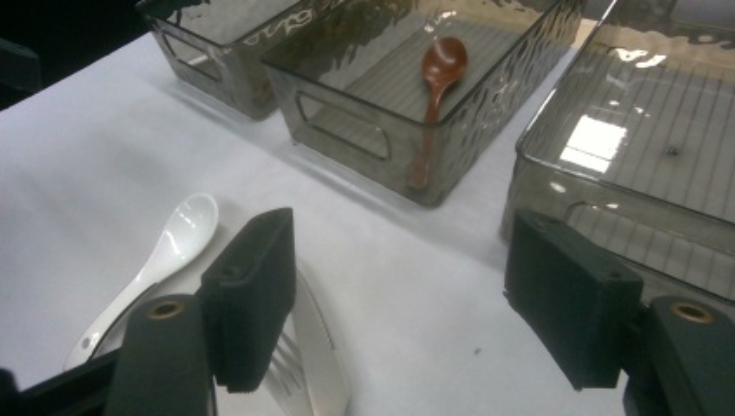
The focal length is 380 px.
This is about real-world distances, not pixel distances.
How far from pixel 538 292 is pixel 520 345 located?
138 mm

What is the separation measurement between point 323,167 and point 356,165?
0.108ft

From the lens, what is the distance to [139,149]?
1.145 feet

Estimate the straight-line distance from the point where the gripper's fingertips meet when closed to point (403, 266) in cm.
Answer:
13.4

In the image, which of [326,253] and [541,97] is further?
[541,97]

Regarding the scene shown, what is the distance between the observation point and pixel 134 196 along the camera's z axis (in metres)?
0.312

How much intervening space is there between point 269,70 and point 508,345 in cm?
23.8

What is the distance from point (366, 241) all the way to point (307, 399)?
0.102 m

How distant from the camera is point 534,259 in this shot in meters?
0.086

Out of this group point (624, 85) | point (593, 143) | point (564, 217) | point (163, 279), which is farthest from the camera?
point (624, 85)

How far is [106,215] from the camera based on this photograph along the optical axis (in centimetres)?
30.3

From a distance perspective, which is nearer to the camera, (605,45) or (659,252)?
(659,252)

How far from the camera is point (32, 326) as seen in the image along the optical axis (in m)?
0.249

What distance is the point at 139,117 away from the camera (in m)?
0.381

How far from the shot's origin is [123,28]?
1.805ft

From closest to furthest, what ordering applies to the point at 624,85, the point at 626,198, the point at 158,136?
the point at 626,198, the point at 624,85, the point at 158,136

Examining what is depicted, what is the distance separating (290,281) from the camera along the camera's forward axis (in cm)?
9.2

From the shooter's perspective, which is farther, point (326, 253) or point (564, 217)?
point (326, 253)

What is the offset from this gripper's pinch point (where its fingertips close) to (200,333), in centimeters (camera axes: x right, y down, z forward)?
(-3.5, 1.3, -5.3)

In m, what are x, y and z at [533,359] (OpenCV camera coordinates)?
(0.088, 0.080, 0.198)

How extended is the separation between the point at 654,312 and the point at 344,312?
181 mm

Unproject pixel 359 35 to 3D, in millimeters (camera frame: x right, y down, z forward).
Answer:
(-7, -158, 344)

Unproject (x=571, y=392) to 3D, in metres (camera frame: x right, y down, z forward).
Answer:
(0.102, 0.092, 0.187)

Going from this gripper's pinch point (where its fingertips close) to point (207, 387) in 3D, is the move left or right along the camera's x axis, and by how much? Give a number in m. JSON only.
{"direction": "left", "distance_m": 0.030}

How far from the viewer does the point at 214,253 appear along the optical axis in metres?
0.265

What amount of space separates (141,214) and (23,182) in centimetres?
14.2

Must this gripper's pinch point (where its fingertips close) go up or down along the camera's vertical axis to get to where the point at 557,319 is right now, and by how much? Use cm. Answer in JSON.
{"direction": "down", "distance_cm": 1.7}
